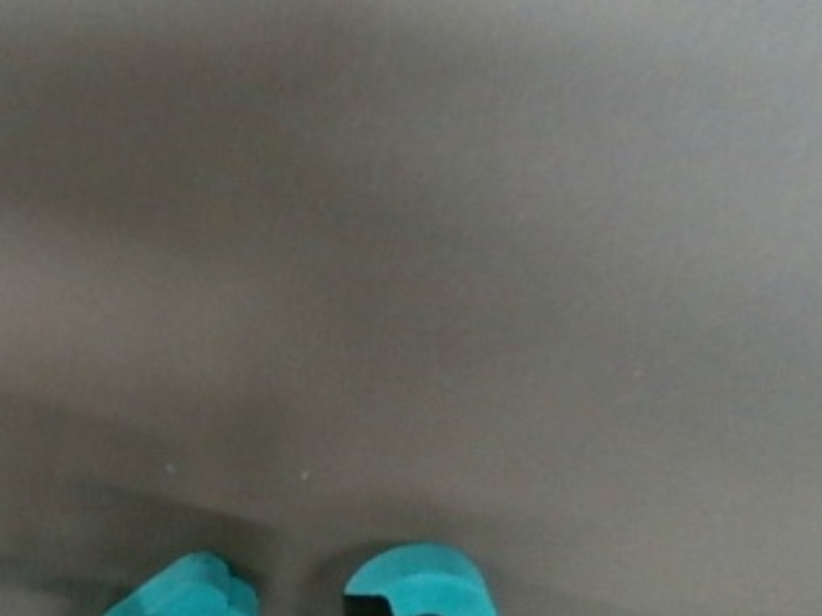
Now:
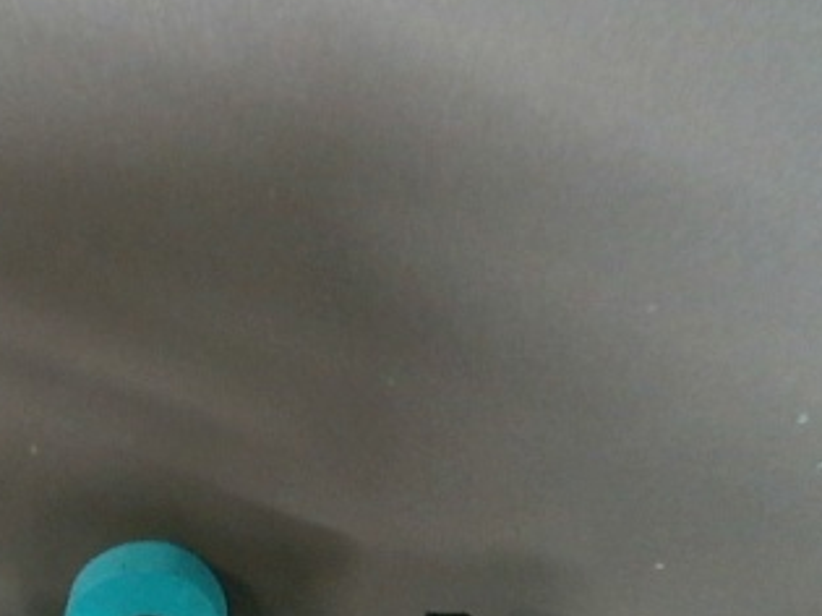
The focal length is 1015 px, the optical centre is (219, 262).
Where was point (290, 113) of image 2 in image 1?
[538, 140]
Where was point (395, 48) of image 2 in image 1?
[637, 67]
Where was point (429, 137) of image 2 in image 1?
[670, 146]
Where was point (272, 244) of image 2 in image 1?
[523, 263]
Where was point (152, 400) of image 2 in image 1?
[414, 418]
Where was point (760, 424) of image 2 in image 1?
out of view
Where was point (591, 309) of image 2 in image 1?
out of view
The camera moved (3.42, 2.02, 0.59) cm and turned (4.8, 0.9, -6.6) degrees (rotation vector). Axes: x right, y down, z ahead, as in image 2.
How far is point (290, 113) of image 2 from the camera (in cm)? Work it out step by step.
In image 1: (538, 140)
Lens distortion: small
Corrected for the turn = (538, 140) rotated by (-4.8, -0.9, 6.6) degrees = (526, 262)
Shift in x = 526 - 290 = 236 px
Pixels from centre = 526 - 219 = 307 px
Depth = (focal length · move right - pixels from centre · move ahead) / shift = (1015 · 3.42 - 307 · 0.59) / 236 = (3471.3 - 181.13) / 236 = 3290.17 / 236 = 13.9 cm
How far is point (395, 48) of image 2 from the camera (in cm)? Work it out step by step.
In image 1: (637, 67)
Lens distortion: small
Corrected for the turn = (637, 67) rotated by (-4.8, -0.9, 6.6) degrees = (629, 202)
Shift in x = 629 - 395 = 234 px
Pixels from centre = 629 - 219 = 410 px
Depth = (focal length · move right - pixels from centre · move ahead) / shift = (1015 · 3.42 - 410 · 0.59) / 234 = (3471.3 - 241.9) / 234 = 3229.4 / 234 = 13.8 cm
